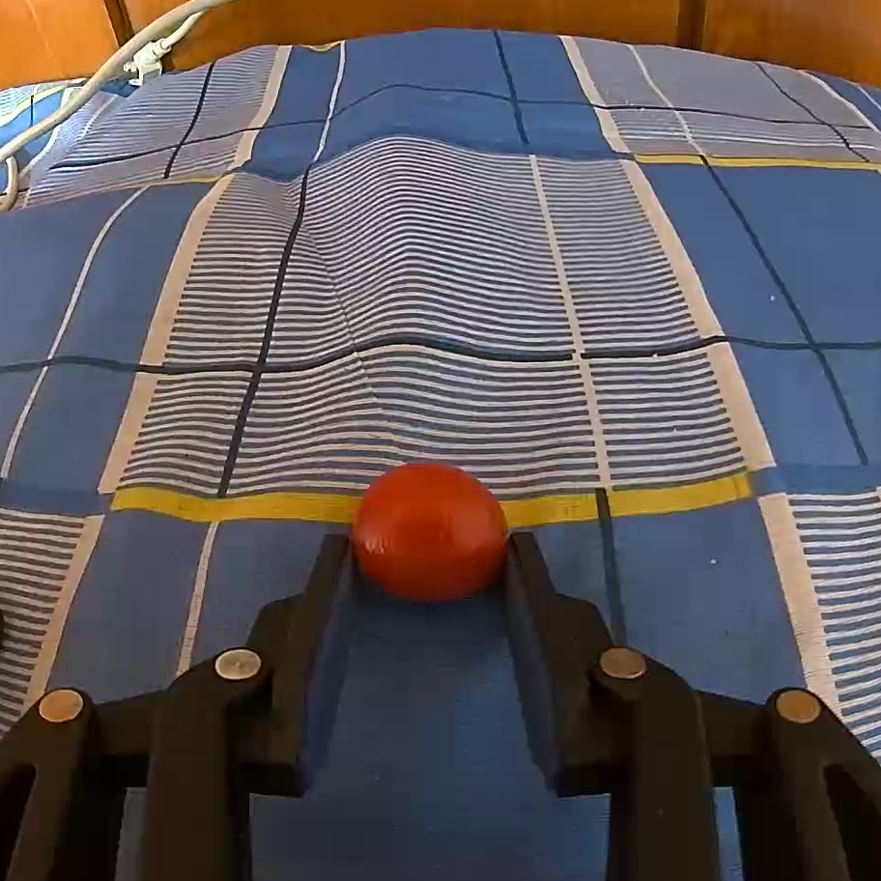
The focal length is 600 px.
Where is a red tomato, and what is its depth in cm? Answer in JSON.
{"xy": [427, 536], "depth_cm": 10.9}
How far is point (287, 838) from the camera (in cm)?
8.6
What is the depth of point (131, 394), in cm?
16.4
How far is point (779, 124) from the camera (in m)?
0.242
